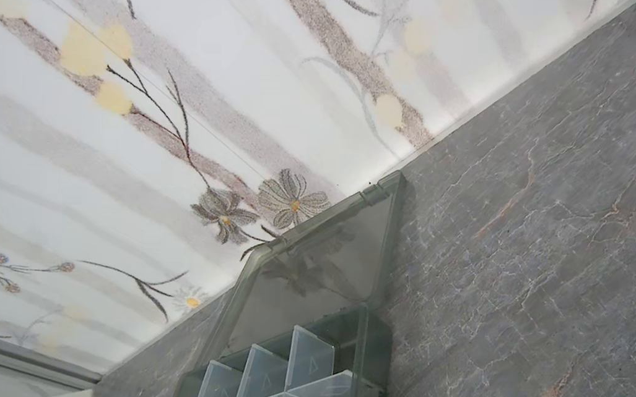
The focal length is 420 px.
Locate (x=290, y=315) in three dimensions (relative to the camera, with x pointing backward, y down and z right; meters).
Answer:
(-0.549, 0.139, -0.029)

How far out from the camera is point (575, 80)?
0.41 m

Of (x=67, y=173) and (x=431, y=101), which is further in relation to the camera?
(x=67, y=173)

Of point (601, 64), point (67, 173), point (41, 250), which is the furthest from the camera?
point (41, 250)

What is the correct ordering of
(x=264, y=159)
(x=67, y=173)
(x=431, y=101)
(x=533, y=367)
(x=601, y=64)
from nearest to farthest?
(x=533, y=367) → (x=601, y=64) → (x=431, y=101) → (x=264, y=159) → (x=67, y=173)

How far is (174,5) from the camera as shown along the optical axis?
1.760ft

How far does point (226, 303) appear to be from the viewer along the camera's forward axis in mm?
708

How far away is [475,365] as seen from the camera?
31.0cm

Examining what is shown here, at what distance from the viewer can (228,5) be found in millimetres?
528

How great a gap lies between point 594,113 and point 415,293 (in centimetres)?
24.2

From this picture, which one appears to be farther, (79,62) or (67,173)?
(67,173)

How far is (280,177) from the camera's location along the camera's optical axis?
0.65m

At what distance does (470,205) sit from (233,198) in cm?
38.1

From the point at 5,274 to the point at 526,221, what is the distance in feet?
2.64

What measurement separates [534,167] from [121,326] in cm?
78.7

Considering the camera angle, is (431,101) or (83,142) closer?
(431,101)

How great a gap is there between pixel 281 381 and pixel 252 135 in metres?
0.31

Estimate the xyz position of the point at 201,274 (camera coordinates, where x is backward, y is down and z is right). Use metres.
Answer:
(-0.787, 0.125, -0.185)

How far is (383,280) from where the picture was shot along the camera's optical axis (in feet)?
1.38

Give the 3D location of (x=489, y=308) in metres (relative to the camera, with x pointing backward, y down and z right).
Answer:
(-0.330, 0.088, 0.145)

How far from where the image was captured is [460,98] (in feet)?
1.79

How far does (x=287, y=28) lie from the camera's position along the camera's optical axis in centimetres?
53.2

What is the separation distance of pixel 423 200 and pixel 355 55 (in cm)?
19.0
